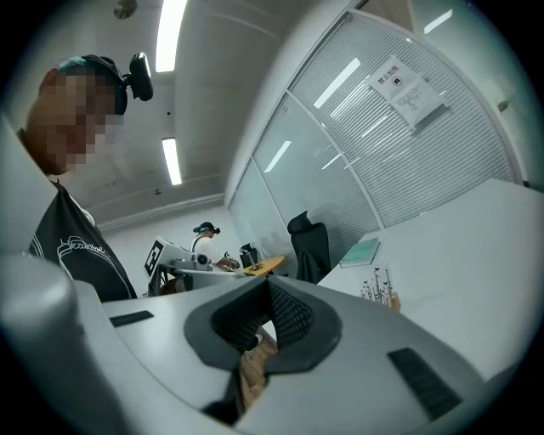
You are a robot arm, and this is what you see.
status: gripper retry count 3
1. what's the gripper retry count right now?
the gripper retry count is 3.
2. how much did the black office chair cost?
can't tell from the photo
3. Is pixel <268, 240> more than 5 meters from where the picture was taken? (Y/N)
N
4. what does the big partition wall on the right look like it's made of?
it looks like glass panels, with a striped pattern like blinds.
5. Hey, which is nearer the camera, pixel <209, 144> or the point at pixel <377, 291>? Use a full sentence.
Of pixel <209, 144> and the point at pixel <377, 291>, the camera is closer to the point at pixel <377, 291>.
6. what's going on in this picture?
it's a fisheye view of a bright white office-like room, with a dark gripper in front, a person in a black top on the left, another person working further back, and a white table on the right.
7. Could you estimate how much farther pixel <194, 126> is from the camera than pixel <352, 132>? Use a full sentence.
Along the viewing axis, pixel <194, 126> lies beyond pixel <352, 132> by 1.32 meters.
